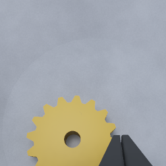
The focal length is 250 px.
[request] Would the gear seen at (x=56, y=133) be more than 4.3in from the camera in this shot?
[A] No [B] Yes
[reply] B
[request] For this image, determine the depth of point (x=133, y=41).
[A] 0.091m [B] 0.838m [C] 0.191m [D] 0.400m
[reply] C
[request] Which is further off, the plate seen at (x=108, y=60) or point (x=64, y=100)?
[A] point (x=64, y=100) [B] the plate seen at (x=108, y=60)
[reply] B
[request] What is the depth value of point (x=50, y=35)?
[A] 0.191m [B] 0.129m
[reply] A
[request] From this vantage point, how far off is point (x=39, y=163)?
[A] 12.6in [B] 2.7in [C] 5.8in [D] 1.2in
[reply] C
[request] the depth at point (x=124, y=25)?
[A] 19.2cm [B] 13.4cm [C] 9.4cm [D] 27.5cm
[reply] A
